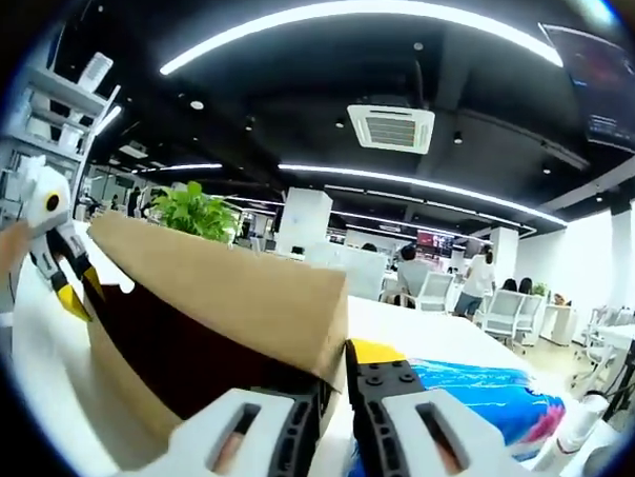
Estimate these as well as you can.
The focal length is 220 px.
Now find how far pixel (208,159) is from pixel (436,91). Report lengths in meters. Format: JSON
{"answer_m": 4.69}
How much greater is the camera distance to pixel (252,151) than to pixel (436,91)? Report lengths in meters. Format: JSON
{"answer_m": 2.32}
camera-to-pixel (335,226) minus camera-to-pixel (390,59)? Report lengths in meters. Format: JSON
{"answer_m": 3.53}
